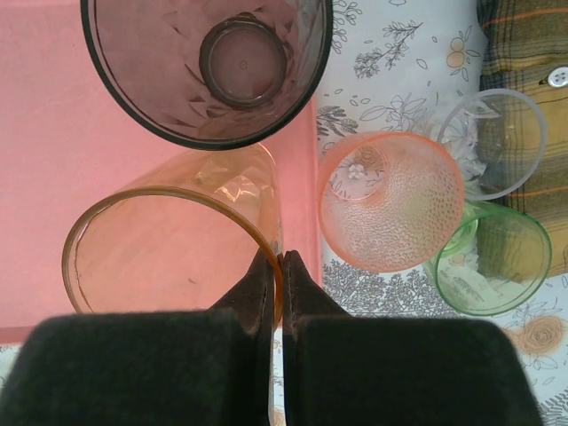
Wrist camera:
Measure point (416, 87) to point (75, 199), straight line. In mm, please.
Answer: 276
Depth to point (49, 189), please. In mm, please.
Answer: 272
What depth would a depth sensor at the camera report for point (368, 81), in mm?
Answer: 254
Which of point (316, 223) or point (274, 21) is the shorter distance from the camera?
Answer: point (274, 21)
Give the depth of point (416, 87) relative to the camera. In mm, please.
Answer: 256
